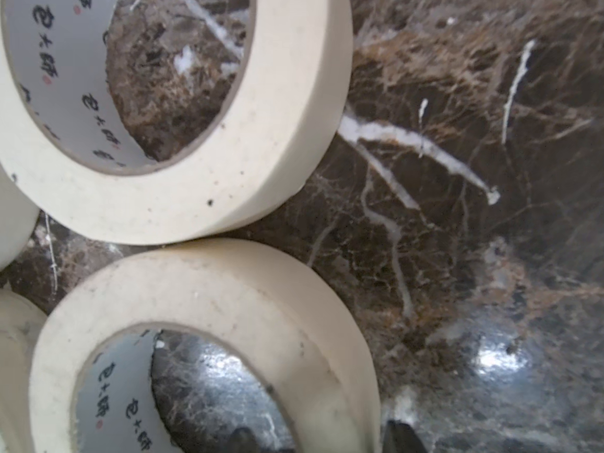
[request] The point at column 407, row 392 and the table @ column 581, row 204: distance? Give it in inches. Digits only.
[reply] 3
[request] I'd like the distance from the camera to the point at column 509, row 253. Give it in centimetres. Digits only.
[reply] 11
